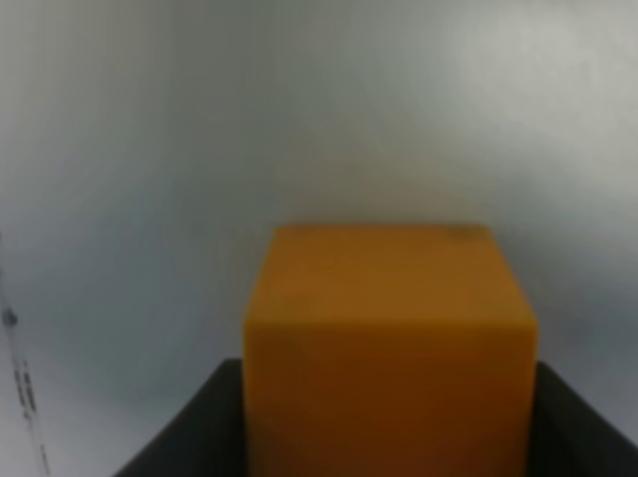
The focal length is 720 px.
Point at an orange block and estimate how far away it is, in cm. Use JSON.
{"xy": [390, 336], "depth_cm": 10.0}
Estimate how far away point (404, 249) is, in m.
0.12
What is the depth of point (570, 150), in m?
0.12
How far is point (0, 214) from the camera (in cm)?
13.7
